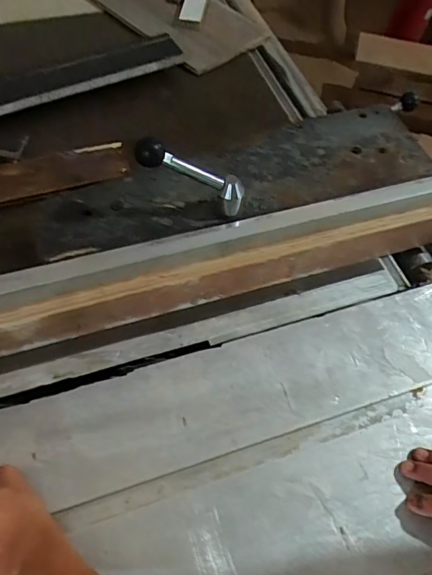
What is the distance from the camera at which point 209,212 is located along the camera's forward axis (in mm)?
511

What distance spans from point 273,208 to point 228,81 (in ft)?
1.139

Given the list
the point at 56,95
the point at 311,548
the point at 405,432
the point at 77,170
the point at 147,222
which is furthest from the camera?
the point at 56,95

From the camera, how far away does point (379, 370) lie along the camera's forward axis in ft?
1.539

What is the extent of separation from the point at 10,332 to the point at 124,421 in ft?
0.485

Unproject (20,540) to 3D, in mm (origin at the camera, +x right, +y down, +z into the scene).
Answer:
(-153, 199, 332)

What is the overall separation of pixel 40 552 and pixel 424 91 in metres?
1.819

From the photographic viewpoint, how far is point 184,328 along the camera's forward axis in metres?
0.488

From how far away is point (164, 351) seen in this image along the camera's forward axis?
477 mm

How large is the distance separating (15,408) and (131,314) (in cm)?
15.0

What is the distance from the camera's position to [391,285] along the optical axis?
1.736 feet

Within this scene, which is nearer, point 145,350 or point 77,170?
point 145,350

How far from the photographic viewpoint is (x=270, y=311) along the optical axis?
502mm

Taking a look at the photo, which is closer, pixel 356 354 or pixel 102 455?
pixel 102 455

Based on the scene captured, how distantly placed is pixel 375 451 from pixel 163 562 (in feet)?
0.743

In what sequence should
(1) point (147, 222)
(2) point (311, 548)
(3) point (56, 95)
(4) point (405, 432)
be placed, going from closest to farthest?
(2) point (311, 548)
(4) point (405, 432)
(1) point (147, 222)
(3) point (56, 95)

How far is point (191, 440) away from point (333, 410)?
0.498 feet

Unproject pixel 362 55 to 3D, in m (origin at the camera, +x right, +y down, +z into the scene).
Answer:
(0.574, -0.910, 1.662)

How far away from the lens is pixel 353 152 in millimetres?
569

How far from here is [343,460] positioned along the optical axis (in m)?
0.419

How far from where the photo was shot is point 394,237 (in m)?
0.520

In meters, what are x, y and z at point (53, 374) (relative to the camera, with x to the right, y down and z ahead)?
(-0.175, 0.094, 0.458)

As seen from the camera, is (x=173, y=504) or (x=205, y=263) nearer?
(x=173, y=504)
